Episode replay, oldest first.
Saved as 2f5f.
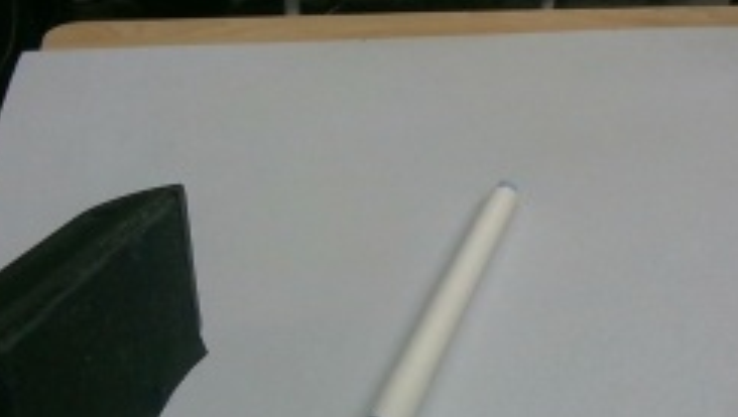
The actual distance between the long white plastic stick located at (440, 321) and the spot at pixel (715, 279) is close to 0.125 metres.
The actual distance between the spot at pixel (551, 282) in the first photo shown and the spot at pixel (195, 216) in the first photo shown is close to 0.150 metres.
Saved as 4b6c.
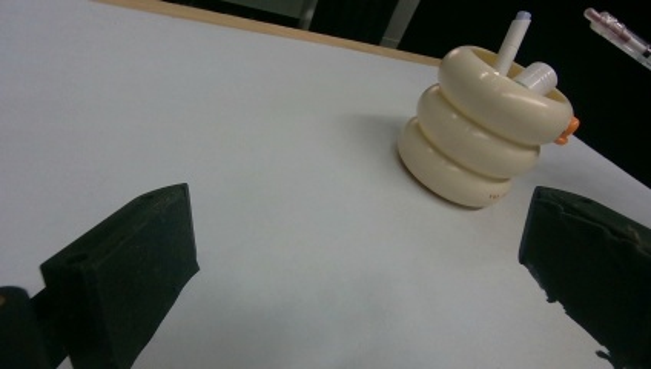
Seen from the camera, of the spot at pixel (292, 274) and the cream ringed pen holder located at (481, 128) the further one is the cream ringed pen holder located at (481, 128).
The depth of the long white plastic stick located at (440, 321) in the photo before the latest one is 0.226 metres.
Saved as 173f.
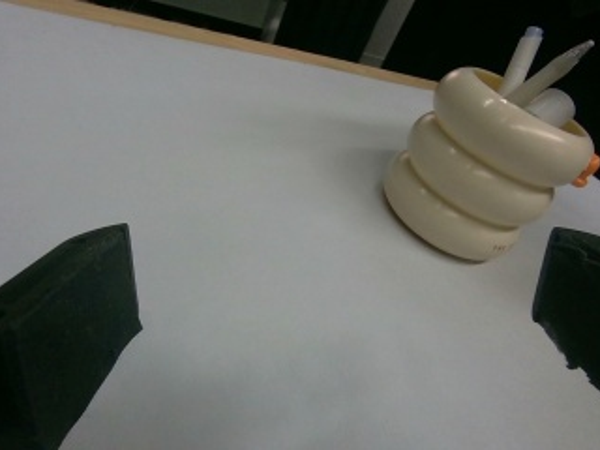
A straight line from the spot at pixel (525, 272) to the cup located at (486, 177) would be 0.105 metres long.
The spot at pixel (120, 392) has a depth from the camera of 0.134 metres.
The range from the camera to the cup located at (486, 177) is 0.238 metres.
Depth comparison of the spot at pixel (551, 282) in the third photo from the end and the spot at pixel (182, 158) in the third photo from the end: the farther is the spot at pixel (182, 158) in the third photo from the end.
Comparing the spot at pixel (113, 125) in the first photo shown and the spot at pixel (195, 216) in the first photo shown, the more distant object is the spot at pixel (113, 125) in the first photo shown.
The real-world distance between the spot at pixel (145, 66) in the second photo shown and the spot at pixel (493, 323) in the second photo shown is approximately 0.300 metres.
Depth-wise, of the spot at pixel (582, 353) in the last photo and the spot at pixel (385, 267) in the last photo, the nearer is the spot at pixel (582, 353) in the last photo.
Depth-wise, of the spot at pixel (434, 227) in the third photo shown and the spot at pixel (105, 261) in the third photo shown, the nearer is the spot at pixel (105, 261) in the third photo shown.
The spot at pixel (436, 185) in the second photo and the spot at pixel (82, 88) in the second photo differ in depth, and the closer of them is the spot at pixel (82, 88) in the second photo.
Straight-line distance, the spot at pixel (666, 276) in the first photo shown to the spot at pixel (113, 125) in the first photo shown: 0.271 metres.
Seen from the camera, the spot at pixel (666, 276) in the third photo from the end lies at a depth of 0.261 metres.
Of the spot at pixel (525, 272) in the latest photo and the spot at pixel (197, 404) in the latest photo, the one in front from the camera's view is the spot at pixel (197, 404) in the latest photo.
